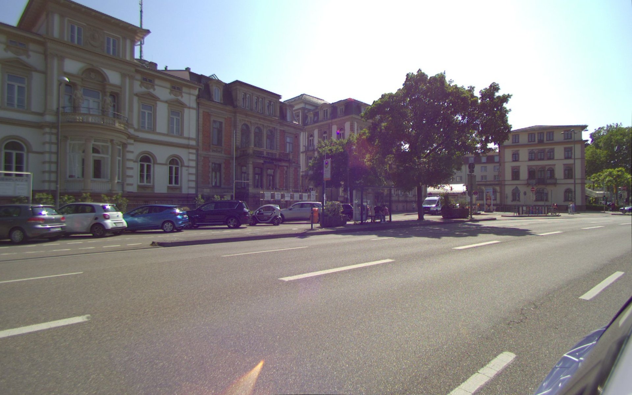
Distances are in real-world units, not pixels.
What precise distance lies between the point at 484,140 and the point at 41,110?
30895 mm

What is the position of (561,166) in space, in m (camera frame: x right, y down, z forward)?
(48.65, -5.21, 63.74)

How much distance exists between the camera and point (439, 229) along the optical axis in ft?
56.0

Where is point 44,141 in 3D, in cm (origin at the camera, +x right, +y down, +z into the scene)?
(-1795, -340, 2198)

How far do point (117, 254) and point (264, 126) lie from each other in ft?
96.2

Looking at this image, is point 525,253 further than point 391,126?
No

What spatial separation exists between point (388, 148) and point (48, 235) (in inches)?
894

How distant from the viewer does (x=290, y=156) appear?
37019 mm

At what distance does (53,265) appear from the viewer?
764cm

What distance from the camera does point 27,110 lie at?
2175 cm

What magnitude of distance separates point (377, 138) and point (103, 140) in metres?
19.9

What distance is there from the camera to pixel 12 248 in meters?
11.0

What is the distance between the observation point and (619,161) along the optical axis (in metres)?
72.3

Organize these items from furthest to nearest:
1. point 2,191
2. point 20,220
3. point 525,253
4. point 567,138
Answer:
point 567,138 → point 2,191 → point 20,220 → point 525,253

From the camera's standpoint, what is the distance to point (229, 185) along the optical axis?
111 feet

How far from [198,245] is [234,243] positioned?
4.00 ft

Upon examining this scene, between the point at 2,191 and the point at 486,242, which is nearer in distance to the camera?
the point at 486,242

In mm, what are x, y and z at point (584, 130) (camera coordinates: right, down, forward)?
(52002, -11628, 62393)

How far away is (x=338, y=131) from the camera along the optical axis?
56.3 metres

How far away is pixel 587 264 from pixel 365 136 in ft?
57.9

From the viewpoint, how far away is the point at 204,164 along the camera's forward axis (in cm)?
3168

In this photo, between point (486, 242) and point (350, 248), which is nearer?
point (350, 248)

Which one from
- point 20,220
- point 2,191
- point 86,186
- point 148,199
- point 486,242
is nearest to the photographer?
point 486,242
